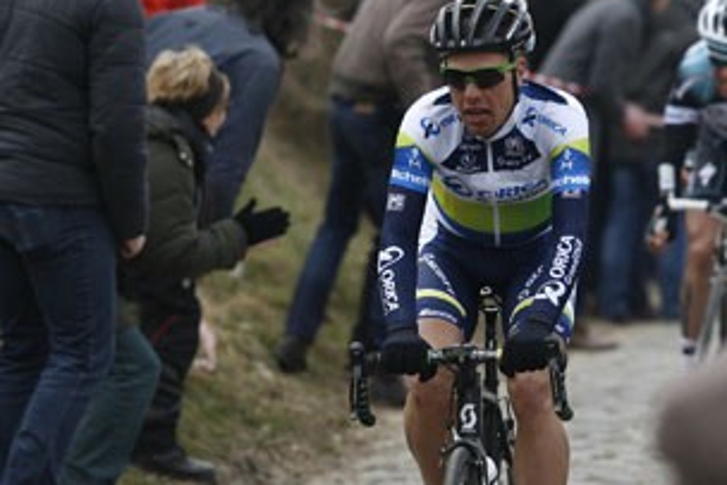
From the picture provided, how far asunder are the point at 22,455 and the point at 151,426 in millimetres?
2478

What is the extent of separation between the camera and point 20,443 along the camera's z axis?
31.8 ft

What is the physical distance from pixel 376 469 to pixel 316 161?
938cm

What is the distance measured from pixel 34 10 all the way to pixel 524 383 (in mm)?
2413

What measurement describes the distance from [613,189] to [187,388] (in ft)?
21.7

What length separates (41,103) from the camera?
9.61m

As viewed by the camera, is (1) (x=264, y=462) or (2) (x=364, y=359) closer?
(2) (x=364, y=359)

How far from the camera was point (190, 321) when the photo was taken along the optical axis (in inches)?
473

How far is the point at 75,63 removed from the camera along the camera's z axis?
9.63 m

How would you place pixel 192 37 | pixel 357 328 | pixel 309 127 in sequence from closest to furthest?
pixel 192 37, pixel 357 328, pixel 309 127

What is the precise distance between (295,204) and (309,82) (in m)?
3.32

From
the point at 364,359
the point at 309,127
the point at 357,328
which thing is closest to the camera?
the point at 364,359

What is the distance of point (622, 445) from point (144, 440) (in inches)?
111

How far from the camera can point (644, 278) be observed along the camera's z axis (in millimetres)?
20640

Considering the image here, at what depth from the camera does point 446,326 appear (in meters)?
8.53

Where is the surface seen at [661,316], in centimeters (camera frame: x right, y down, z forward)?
(214, 53, 2077)

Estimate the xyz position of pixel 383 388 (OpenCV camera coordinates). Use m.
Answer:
(0.10, 0.75, 14.88)

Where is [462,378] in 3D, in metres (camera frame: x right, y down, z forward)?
(0.28, 0.38, 8.08)

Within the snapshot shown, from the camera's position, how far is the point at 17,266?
32.3 ft

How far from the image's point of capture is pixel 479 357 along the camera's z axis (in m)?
7.99

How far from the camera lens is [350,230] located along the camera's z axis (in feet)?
49.9

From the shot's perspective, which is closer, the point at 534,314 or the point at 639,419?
the point at 534,314

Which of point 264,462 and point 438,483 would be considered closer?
point 438,483
